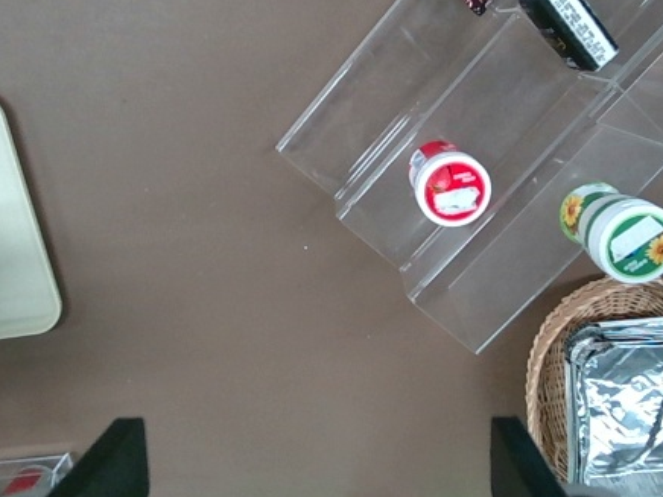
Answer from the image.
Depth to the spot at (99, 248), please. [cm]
62.1
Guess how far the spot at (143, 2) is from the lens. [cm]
53.9
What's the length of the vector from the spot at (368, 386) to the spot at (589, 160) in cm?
33.1
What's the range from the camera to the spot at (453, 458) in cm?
70.4
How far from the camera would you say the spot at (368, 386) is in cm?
67.1
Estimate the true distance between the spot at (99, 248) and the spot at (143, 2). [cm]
24.4
